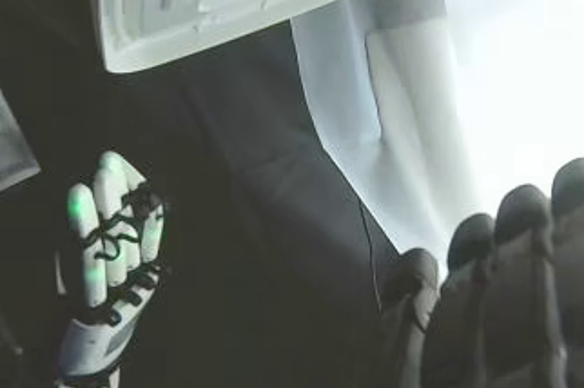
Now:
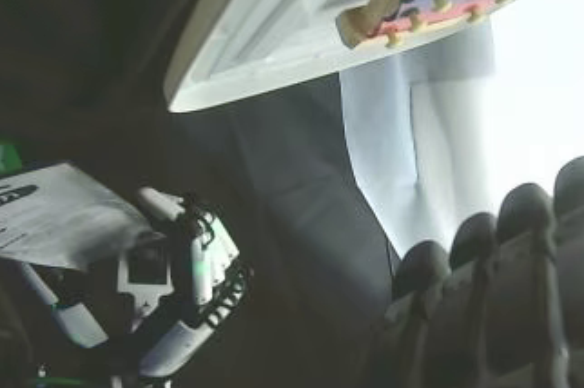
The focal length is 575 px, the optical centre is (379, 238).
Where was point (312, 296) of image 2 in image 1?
[294, 266]
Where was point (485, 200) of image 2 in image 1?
[453, 150]
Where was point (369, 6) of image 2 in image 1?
out of view
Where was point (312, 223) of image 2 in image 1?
[289, 193]
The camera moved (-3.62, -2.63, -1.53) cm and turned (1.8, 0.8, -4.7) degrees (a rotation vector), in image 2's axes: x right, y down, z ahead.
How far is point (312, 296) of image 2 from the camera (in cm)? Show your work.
Same point in image 1: (294, 266)
Lens distortion: small
With the camera's turn undone = (294, 266) rotated by (-1.8, -0.8, 4.7) degrees = (283, 277)
Disparity in x = 283 - 312 = -29 px
Pixels from centre = 283 - 379 = -96 px
Depth = (focal length * move right - pixels from centre * move ahead) / disparity = (575 * (-3.62) - (-96) * (-1.53)) / (-29) = (-2081.5 - 146.88) / (-29) = -2228.38 / (-29) = 76.8 cm
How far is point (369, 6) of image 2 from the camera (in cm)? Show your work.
Same point in image 1: out of view, so can't triangulate
Estimated depth ≈ 30.6 cm
